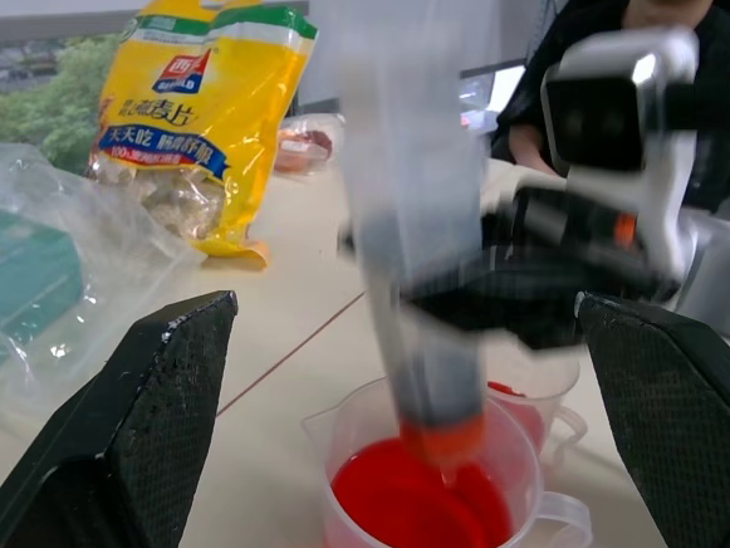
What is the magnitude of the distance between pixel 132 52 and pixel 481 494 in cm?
55.3

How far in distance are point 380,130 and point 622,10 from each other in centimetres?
105.2

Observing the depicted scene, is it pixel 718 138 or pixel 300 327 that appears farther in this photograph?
pixel 300 327

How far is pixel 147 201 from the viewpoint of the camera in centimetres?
46.9

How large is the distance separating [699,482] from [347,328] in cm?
36.3

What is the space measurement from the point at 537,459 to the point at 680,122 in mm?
140

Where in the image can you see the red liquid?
(420, 510)

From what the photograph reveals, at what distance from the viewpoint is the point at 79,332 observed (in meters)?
0.333

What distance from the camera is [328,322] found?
0.430 m

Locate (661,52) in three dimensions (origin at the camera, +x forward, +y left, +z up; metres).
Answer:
(0.161, -0.096, 0.072)

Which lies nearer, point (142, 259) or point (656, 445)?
point (656, 445)

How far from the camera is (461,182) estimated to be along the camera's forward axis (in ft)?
0.448

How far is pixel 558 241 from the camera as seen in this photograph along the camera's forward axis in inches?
6.73

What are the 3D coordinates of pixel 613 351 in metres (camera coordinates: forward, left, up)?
(0.087, -0.043, -0.014)

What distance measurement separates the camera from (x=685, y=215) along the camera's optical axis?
0.636 ft

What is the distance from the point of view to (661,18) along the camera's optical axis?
2.971 ft

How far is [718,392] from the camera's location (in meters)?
0.064

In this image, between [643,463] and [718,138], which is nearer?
[643,463]
